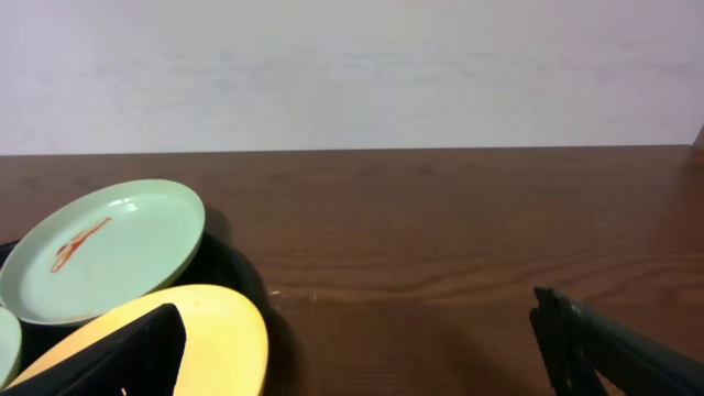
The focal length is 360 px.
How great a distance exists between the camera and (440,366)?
26.4 cm

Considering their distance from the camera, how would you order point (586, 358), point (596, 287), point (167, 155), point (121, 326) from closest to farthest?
point (586, 358) < point (121, 326) < point (596, 287) < point (167, 155)

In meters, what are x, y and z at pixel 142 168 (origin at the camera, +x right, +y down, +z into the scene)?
(-0.332, -0.045, 0.571)

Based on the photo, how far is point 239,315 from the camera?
256mm

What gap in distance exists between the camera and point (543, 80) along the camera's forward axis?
1.777ft

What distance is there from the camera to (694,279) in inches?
12.96

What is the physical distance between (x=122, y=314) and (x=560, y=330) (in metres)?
0.294

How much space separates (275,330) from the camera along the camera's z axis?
0.974ft

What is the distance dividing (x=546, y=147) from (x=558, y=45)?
0.160 m

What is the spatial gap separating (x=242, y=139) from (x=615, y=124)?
2.020ft

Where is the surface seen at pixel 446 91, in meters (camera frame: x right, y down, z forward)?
(0.152, -0.163, 0.556)

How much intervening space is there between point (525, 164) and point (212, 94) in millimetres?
502

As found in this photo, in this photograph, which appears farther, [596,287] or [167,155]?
[167,155]

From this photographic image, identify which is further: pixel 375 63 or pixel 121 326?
pixel 375 63

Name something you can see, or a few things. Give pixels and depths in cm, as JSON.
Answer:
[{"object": "yellow plate", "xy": [215, 323], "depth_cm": 26.5}]

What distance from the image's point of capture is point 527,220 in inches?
16.49

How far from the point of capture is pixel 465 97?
56.0cm

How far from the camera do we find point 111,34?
52.9 cm
